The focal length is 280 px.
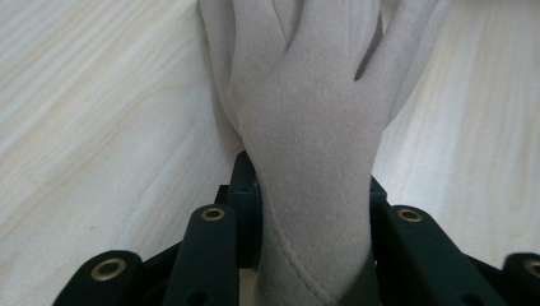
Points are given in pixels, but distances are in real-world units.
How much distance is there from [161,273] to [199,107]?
0.284 feet

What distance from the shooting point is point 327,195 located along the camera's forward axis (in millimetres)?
75

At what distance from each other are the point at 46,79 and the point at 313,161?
135 mm

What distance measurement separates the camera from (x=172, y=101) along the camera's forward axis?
0.135 meters

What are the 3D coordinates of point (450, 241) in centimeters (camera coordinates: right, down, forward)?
(4.0, 2.0, 6.1)

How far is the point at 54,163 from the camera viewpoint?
11.8 cm

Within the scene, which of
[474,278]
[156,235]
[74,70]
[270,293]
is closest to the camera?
[474,278]

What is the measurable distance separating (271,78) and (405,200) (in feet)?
0.295

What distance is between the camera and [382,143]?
140 mm

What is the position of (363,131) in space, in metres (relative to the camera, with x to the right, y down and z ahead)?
(0.028, -0.006, 0.082)

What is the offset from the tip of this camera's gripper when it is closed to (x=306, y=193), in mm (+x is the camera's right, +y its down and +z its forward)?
(0, 4, -37)

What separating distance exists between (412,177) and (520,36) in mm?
136

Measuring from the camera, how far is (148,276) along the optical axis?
0.206 feet

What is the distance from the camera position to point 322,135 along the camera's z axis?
81 mm

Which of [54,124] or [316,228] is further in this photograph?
[54,124]

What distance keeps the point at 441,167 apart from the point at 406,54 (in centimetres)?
7.4

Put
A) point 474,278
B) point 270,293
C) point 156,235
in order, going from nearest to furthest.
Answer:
1. point 474,278
2. point 270,293
3. point 156,235

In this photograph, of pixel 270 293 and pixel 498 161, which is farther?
pixel 498 161

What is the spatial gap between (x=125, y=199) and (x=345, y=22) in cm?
11.0

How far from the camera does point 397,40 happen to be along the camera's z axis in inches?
3.62

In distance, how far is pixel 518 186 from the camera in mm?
142

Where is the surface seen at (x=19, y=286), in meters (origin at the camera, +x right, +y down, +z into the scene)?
(-0.092, 0.049, 0.102)

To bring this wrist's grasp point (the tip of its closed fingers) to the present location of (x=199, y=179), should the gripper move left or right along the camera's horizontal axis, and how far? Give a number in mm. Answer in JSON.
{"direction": "left", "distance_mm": 41}

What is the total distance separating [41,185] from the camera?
0.374 ft

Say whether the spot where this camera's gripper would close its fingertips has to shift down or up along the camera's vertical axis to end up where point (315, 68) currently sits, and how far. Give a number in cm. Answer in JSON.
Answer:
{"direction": "up", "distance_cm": 3.4}

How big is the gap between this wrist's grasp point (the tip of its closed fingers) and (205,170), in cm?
4.0

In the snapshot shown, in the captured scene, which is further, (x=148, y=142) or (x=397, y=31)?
(x=148, y=142)
